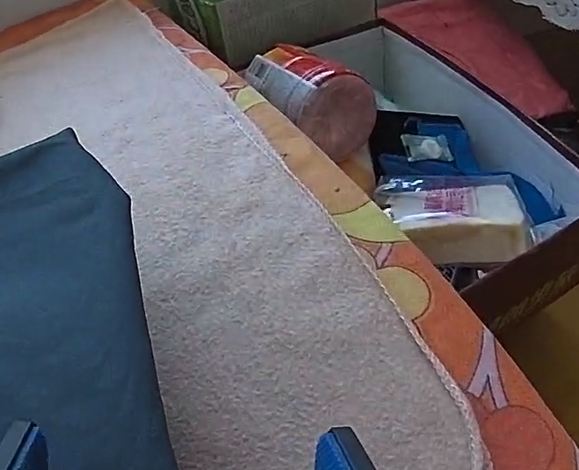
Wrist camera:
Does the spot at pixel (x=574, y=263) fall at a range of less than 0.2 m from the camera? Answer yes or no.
No.
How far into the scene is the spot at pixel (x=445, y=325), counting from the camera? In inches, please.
8.7 in.
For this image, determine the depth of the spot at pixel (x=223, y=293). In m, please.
0.234 m.
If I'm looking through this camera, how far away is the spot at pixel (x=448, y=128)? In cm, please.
47.6 cm.
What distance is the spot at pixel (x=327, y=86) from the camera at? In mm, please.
406 mm.
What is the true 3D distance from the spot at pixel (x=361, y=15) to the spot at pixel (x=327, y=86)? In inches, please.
8.3 in.
